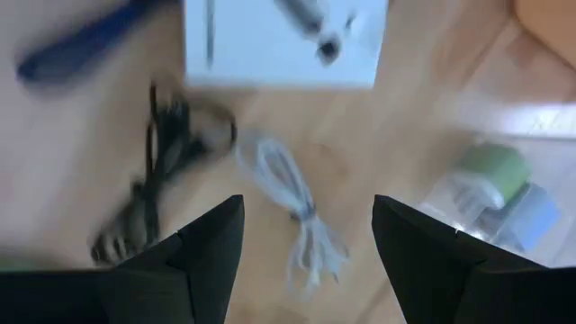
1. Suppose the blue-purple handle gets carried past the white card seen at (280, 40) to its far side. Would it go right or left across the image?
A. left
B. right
B
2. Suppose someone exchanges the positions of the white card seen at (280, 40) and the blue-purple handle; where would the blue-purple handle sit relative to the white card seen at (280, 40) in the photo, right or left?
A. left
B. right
B
